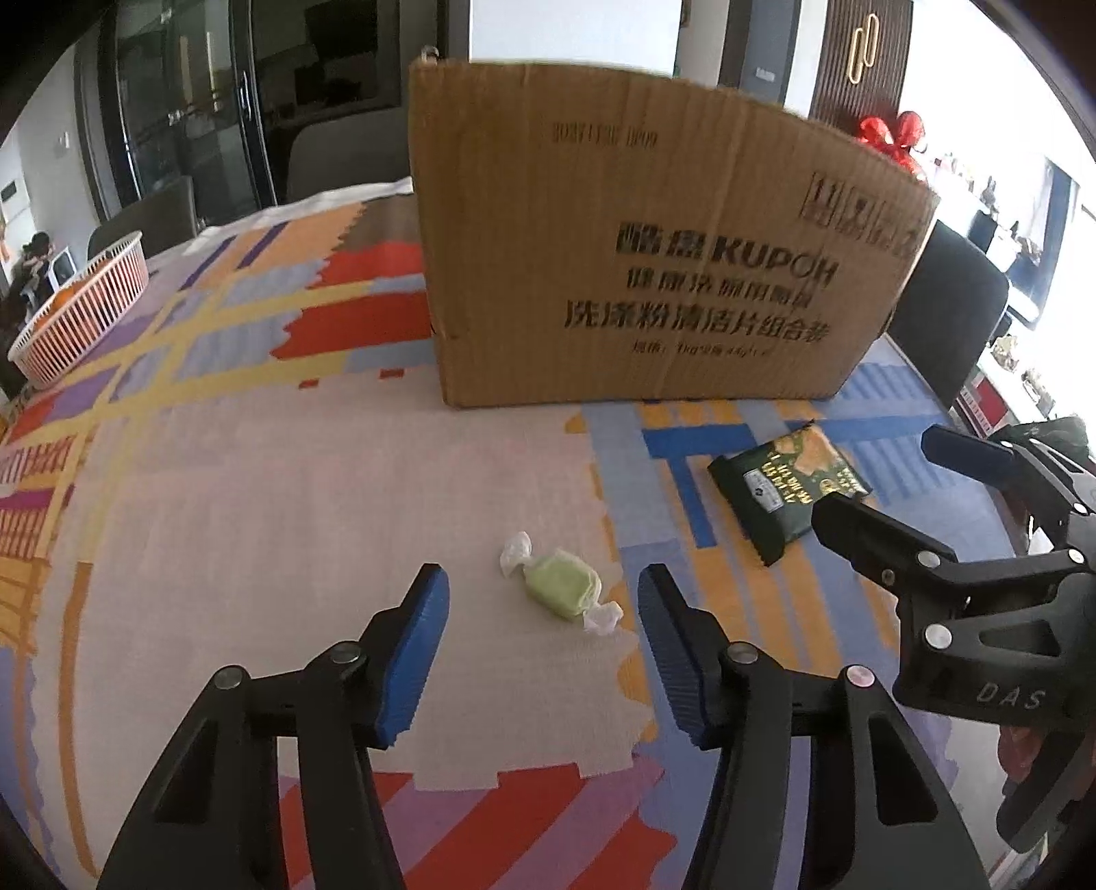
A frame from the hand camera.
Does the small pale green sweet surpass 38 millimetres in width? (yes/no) No.
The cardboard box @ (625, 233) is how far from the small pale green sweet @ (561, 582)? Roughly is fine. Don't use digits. One hundred twenty millimetres.
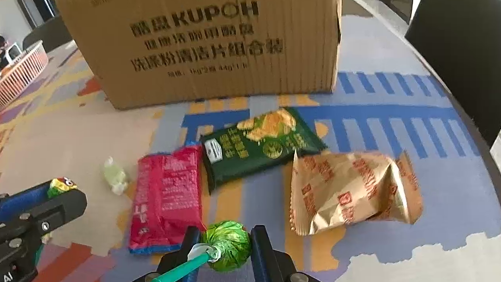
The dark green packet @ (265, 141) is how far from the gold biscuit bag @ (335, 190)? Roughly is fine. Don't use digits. Seventy-one millimetres.
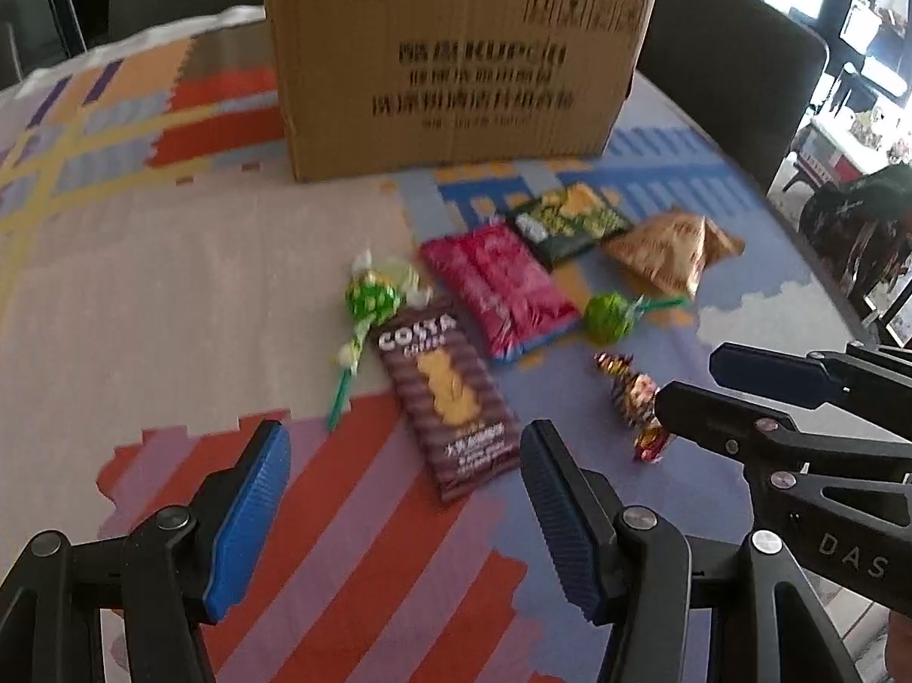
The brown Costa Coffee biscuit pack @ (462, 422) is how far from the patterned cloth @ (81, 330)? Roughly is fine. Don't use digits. Two hundred fourteen millimetres.
